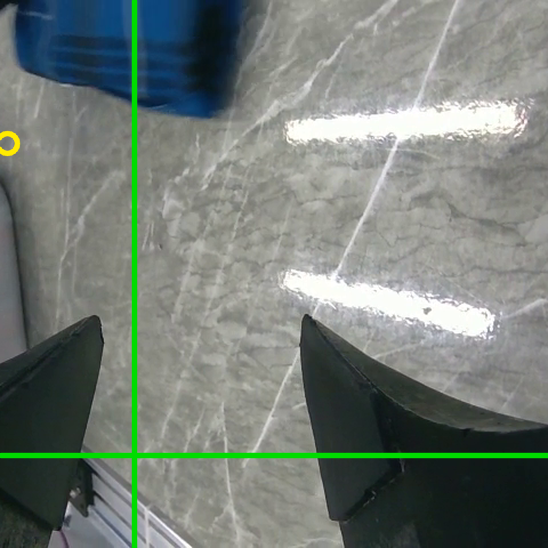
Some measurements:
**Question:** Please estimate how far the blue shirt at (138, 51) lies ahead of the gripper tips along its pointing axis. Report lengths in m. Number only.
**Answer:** 0.190

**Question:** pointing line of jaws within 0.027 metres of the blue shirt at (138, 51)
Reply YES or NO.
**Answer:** NO

